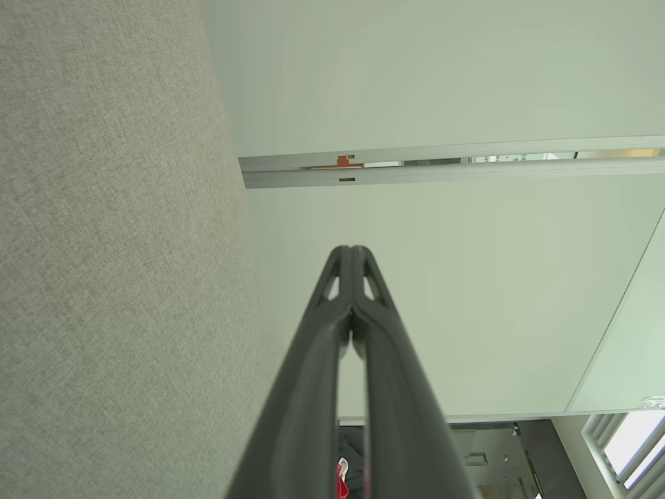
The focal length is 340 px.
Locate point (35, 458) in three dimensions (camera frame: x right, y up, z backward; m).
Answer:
(-0.138, -0.098, -0.156)

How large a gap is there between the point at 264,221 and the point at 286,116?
0.26 meters

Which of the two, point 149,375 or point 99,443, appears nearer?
point 99,443

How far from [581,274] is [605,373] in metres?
0.47

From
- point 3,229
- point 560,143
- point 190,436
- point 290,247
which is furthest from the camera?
point 290,247

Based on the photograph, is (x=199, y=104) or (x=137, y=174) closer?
(x=137, y=174)

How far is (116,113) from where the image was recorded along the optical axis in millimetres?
205

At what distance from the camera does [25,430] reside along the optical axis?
0.15m

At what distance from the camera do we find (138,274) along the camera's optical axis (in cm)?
22.2

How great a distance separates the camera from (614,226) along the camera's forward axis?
78.4 centimetres

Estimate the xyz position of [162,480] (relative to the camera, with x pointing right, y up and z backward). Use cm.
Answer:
(-12.1, -16.6, -24.4)

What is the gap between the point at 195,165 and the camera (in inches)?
11.83

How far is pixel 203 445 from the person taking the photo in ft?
0.98

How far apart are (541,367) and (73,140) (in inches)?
51.67

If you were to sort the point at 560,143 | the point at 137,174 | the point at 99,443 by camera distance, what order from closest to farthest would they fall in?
1. the point at 99,443
2. the point at 137,174
3. the point at 560,143

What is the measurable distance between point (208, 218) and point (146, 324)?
4.72 inches

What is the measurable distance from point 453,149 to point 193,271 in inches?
23.91

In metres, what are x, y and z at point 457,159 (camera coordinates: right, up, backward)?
(0.277, 0.200, -0.727)

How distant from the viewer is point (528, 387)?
1.15 m

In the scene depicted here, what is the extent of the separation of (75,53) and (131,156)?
6.2 cm

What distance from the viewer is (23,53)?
0.15m

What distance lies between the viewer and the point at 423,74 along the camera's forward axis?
24.53 inches
